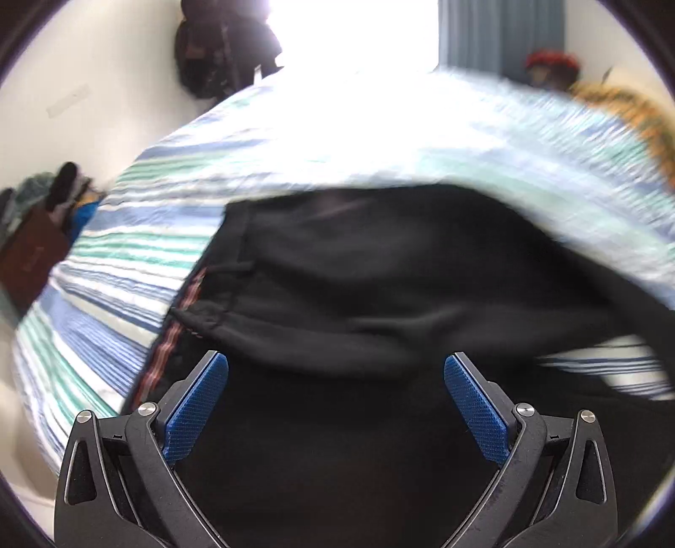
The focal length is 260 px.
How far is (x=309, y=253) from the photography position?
219 millimetres

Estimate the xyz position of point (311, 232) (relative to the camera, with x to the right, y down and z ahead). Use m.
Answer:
(-0.022, -0.046, 0.241)

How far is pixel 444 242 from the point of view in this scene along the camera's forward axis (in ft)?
0.73

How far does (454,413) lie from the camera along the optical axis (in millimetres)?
127

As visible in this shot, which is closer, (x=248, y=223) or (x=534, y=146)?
(x=248, y=223)

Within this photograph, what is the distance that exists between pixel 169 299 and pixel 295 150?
0.33m

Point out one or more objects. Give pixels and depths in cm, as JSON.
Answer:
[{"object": "red-striped inner waistband", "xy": [168, 337], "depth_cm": 17.6}, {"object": "pants", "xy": [359, 295], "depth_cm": 18.6}]

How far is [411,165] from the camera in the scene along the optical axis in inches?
14.17

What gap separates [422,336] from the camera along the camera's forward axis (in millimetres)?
154

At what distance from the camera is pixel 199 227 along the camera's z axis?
0.984 feet

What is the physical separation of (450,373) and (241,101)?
0.94 metres

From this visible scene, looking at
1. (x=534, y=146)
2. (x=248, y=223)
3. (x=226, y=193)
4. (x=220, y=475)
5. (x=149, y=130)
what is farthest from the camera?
(x=149, y=130)

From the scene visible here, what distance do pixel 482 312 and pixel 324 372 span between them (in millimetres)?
121

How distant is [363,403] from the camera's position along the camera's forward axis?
0.14 meters

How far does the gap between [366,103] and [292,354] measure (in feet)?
2.37

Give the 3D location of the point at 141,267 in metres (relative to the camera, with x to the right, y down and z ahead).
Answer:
(-0.244, -0.017, 0.261)

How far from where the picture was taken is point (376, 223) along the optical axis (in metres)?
0.25

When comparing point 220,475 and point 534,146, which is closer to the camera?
point 220,475
